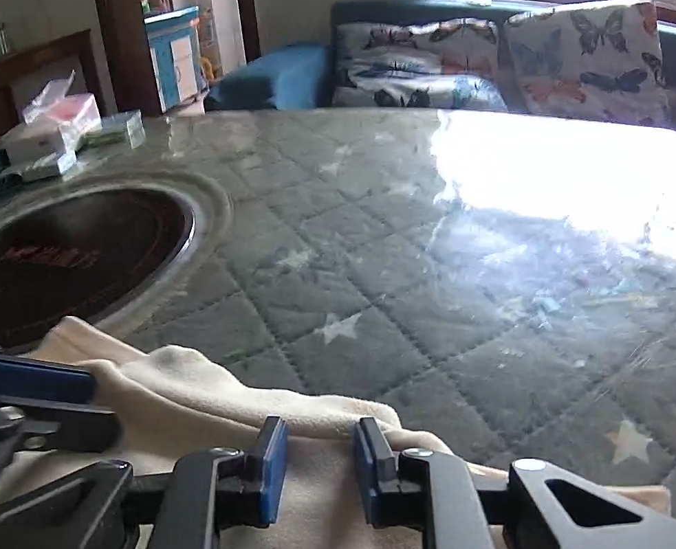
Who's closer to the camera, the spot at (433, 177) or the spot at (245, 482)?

spot at (245, 482)

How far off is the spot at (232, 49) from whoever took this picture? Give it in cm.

417.3

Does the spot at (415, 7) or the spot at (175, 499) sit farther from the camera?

spot at (415, 7)

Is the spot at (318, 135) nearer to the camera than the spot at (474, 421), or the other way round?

spot at (474, 421)

